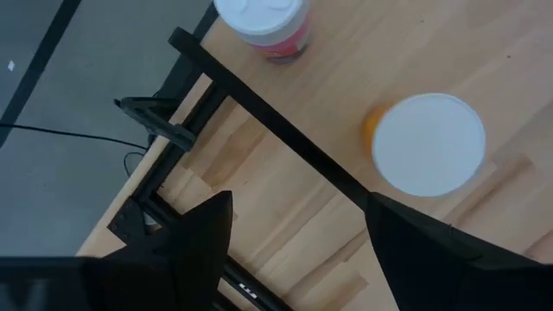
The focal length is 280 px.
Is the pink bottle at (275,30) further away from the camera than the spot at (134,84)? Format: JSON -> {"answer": false}
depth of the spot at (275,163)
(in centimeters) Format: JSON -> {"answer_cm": 35.0}
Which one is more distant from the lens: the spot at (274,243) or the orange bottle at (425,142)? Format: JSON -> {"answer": "spot at (274,243)"}
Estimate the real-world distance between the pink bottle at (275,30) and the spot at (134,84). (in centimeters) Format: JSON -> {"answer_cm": 127.7}
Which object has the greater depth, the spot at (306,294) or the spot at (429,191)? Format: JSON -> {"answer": "spot at (306,294)"}
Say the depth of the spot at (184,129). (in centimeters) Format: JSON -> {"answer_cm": 33.5}
